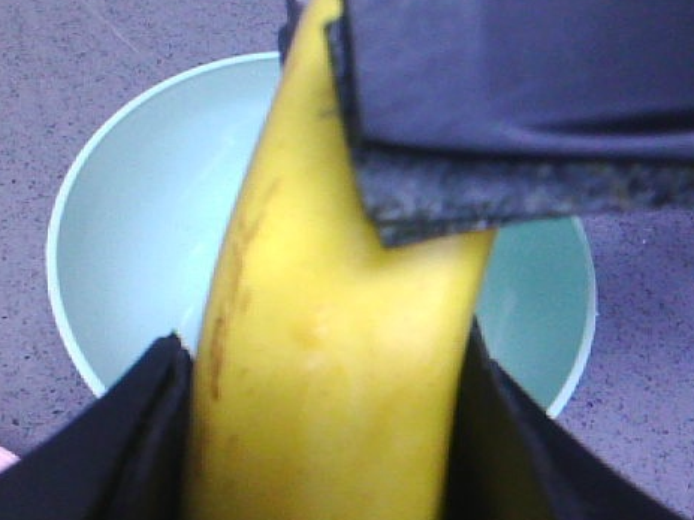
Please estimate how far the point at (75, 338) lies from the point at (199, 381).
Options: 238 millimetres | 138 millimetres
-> 138 millimetres
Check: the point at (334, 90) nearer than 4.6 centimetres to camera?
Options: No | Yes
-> No
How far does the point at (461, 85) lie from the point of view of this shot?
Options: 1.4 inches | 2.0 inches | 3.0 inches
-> 3.0 inches
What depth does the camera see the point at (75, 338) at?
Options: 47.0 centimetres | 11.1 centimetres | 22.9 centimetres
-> 22.9 centimetres
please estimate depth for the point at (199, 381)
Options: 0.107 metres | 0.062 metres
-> 0.107 metres
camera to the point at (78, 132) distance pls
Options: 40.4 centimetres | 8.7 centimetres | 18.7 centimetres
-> 40.4 centimetres
